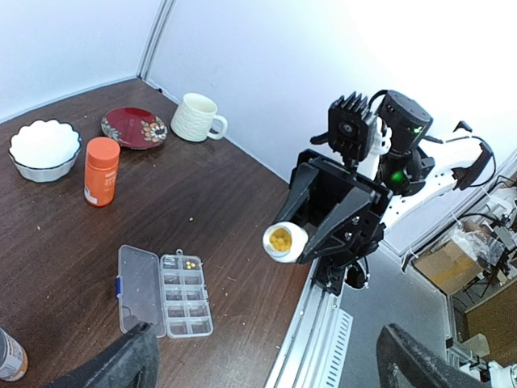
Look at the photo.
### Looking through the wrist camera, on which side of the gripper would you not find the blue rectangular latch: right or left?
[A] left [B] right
B

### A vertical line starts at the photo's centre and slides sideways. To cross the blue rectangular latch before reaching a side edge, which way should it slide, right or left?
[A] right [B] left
B

